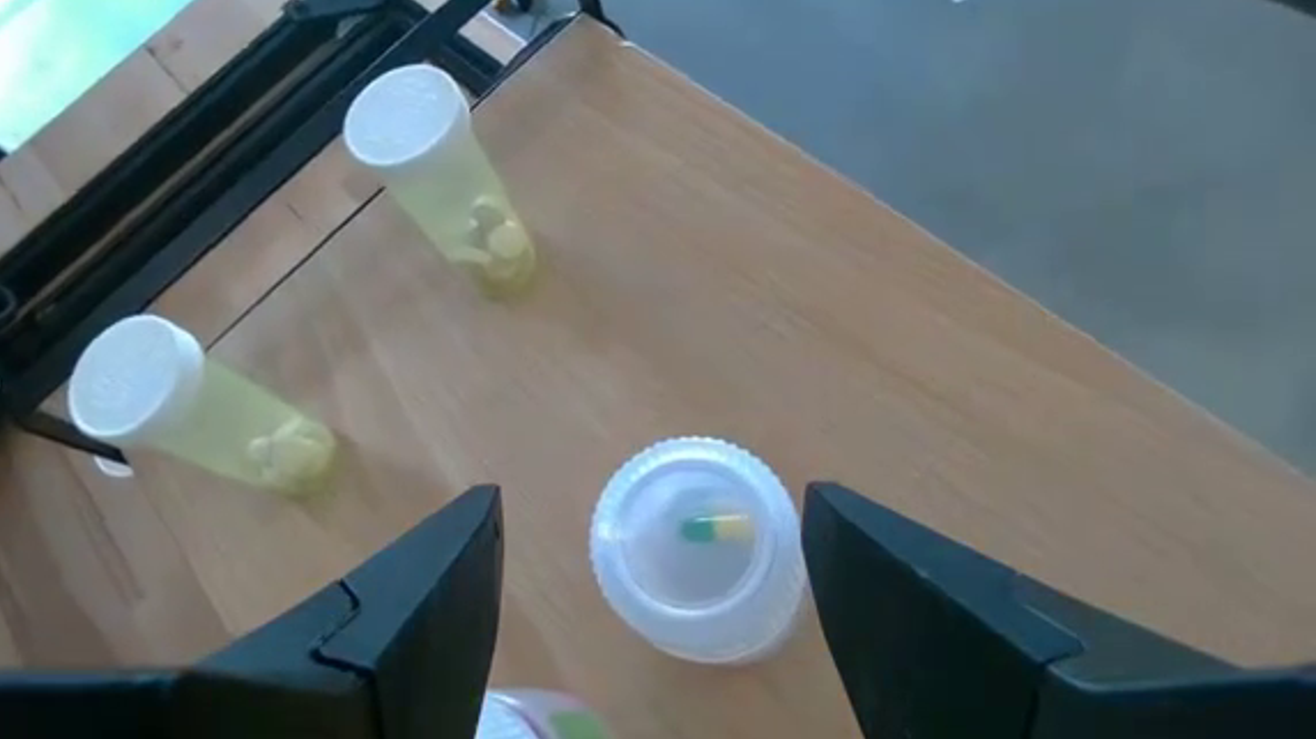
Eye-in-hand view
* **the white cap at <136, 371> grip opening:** 27 millimeters
